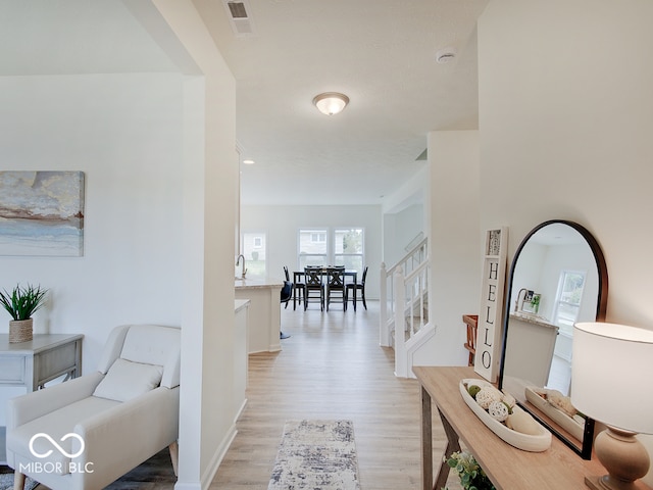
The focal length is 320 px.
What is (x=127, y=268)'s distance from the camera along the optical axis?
2.26m

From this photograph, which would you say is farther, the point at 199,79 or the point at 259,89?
the point at 259,89

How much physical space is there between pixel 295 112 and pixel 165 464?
2.79m

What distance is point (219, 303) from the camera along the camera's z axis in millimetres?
1994

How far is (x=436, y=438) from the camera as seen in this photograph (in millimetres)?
2297

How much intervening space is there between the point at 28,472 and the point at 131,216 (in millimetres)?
1479

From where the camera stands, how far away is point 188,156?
5.70ft

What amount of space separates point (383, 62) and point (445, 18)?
48cm

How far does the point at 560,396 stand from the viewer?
1.02 meters

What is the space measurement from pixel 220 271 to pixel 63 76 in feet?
6.09

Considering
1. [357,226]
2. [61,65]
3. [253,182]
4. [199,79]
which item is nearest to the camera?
[199,79]

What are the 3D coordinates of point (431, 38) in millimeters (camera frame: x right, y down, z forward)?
(598, -1181, 1818)

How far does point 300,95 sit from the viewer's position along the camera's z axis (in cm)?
253

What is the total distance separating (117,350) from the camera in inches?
81.3

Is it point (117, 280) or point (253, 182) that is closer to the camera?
point (117, 280)

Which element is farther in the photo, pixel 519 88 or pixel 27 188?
pixel 27 188

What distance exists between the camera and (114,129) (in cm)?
228

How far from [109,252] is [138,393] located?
1.03m

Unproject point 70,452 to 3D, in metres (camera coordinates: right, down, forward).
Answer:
(-1.14, 0.93, 1.42)

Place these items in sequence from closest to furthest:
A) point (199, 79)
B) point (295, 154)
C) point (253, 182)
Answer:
point (199, 79) → point (295, 154) → point (253, 182)

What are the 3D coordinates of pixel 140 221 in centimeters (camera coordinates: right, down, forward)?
(-132, -17, 226)

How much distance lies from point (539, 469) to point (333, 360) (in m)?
3.16

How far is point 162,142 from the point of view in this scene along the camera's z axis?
88.8 inches
